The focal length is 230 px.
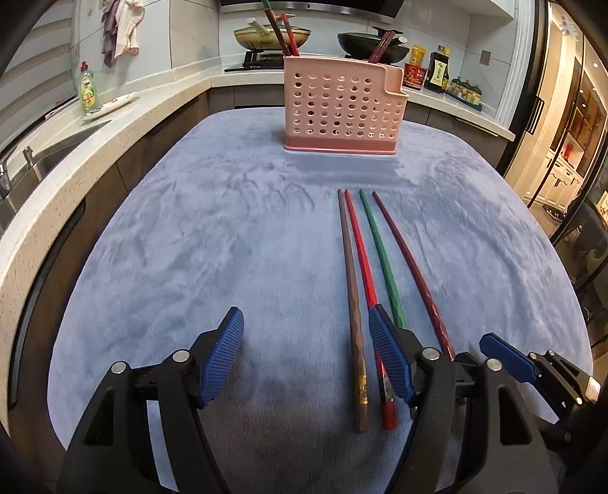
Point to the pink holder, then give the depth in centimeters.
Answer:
(338, 110), 28.6 centimeters

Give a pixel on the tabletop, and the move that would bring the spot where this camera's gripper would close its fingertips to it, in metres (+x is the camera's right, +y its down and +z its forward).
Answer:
[190, 235], offset (-0.112, -0.046, 0.080)

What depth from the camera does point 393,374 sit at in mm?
79

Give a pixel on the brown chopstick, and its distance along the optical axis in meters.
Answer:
[351, 281], 0.184 meters

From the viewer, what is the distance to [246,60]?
714 millimetres

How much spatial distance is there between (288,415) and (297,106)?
34.2 centimetres

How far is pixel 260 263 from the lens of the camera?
195mm

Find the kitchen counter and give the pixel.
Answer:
(114, 125)

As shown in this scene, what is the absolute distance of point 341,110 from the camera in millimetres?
286

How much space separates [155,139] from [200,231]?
34.7cm

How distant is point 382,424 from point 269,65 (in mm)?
1023

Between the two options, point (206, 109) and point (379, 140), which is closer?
point (379, 140)

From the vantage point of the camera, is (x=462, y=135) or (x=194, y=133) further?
(x=462, y=135)

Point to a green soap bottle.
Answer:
[88,91]

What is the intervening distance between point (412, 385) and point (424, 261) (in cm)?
16.4

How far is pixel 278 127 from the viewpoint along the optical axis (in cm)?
39.7

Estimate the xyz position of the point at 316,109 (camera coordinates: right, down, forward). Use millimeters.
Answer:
(17, -191, 285)

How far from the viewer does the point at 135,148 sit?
325 millimetres

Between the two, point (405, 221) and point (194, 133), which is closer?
point (405, 221)

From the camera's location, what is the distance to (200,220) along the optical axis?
0.225 m

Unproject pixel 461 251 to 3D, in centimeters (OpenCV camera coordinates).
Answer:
(17.0, 0.5, 21.4)

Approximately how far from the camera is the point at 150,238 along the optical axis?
20.5cm
